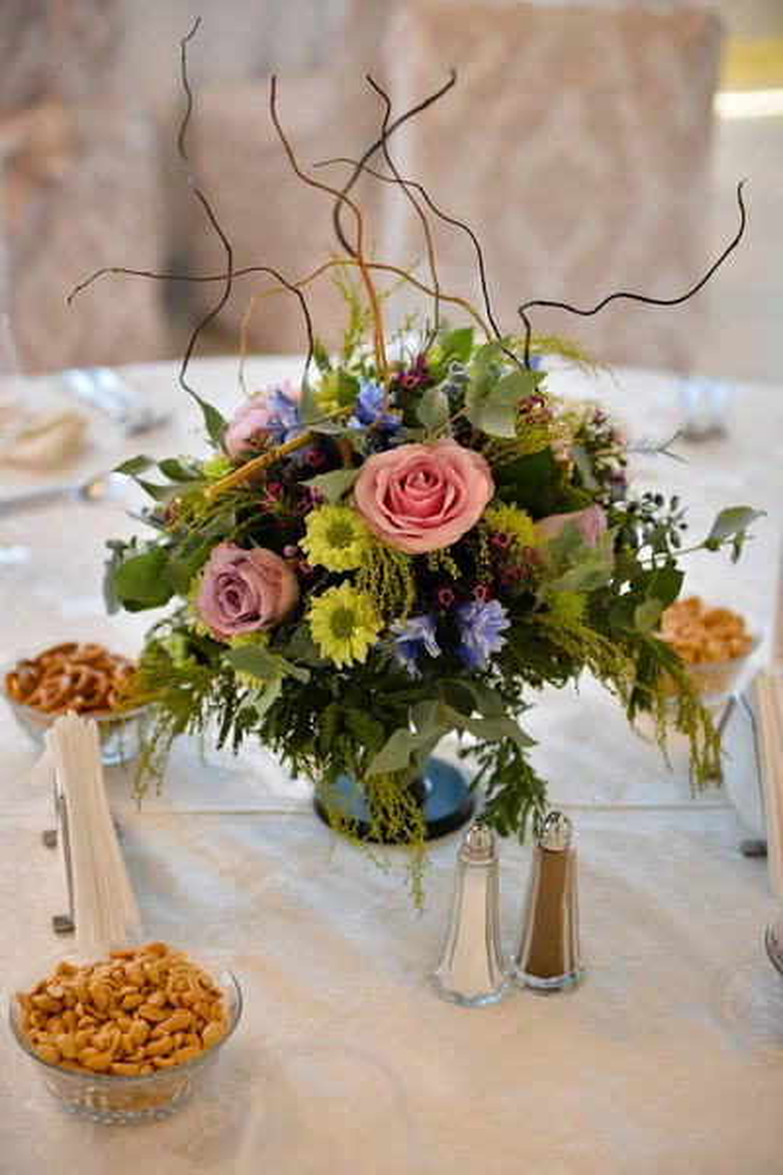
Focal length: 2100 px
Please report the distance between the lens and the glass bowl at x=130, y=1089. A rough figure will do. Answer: 110 centimetres
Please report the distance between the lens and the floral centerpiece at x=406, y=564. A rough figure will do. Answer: 121 centimetres
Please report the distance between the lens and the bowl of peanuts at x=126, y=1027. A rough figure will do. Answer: 111 centimetres
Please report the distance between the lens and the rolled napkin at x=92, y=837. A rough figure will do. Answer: 125 centimetres
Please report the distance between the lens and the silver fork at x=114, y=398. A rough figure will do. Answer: 198 centimetres
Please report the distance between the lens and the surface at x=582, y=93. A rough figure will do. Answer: 243 centimetres
